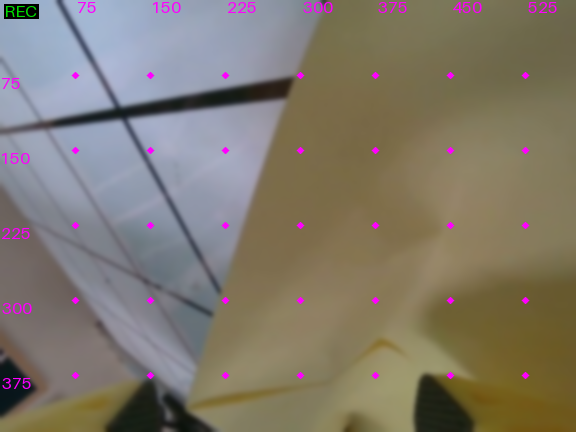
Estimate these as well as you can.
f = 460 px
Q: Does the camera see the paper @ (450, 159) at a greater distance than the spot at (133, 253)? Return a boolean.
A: False
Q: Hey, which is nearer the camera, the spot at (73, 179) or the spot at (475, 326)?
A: The spot at (475, 326)
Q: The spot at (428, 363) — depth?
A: Approx. 10.9 cm
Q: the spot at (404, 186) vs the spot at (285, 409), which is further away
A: The spot at (285, 409)
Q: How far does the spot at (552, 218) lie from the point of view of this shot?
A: Approx. 6.6 cm
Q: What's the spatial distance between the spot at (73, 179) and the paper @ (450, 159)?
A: Approx. 22.8 cm
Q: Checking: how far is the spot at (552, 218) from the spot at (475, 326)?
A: Approx. 3.2 cm
